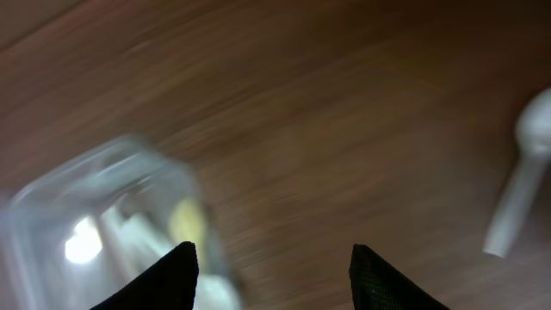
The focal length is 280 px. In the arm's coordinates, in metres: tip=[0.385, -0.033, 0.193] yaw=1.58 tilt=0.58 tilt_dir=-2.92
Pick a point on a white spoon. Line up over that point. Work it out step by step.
White spoon: pixel (535, 120)
Spot straight below the gripper: (299, 214)
Error right in the image ~ 0.232 m
Error up in the image ~ 0.094 m
Image right, in the arm's axes = (cos(yaw), sin(yaw)) = (cos(1.58), sin(1.58)) = (-0.009, 1.000)
Image up, in the arm's axes = (-sin(yaw), cos(yaw)) = (-1.000, -0.009)
Move = error right * image right + error up * image up = 0.232 * (-0.009, 1.000) + 0.094 * (-1.000, -0.009) = (-0.096, 0.231) m
Goal = tip + move = (0.385, -0.033) + (-0.096, 0.231) = (0.289, 0.198) m
Length of the move = sqrt((-0.096)**2 + 0.231**2) = 0.250 m
Lined up to begin with (within 0.02 m)? 0.250 >= 0.02, so no
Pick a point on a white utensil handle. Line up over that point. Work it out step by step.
White utensil handle: pixel (515, 202)
Spot straight below the gripper: (299, 214)
Error right in the image ~ 0.208 m
Error up in the image ~ 0.014 m
Image right, in the arm's axes = (cos(yaw), sin(yaw)) = (cos(1.58), sin(1.58)) = (-0.009, 1.000)
Image up, in the arm's axes = (-sin(yaw), cos(yaw)) = (-1.000, -0.009)
Move = error right * image right + error up * image up = 0.208 * (-0.009, 1.000) + 0.014 * (-1.000, -0.009) = (-0.016, 0.208) m
Goal = tip + move = (0.385, -0.033) + (-0.016, 0.208) = (0.369, 0.175) m
Length of the move = sqrt((-0.016)**2 + 0.208**2) = 0.209 m
Lined up to begin with (within 0.02 m)? 0.209 >= 0.02, so no
